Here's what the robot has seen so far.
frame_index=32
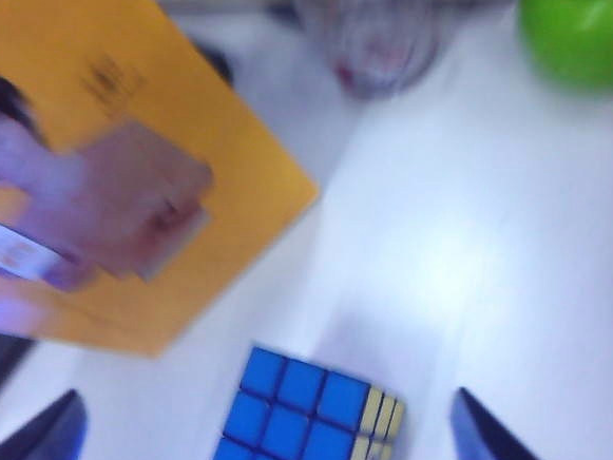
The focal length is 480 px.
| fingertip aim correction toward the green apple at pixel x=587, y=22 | 13.4 cm right, 3.8 cm up |
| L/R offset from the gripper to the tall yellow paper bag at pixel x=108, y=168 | 7.8 cm left |
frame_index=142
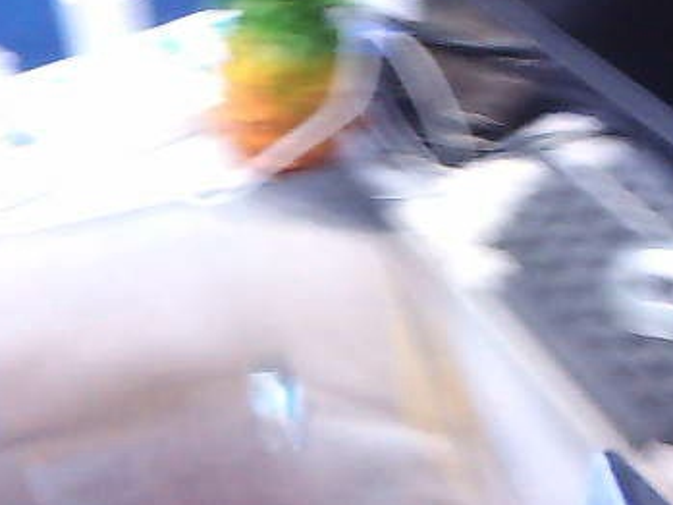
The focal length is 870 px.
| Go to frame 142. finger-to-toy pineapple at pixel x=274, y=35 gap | 42.6 cm |
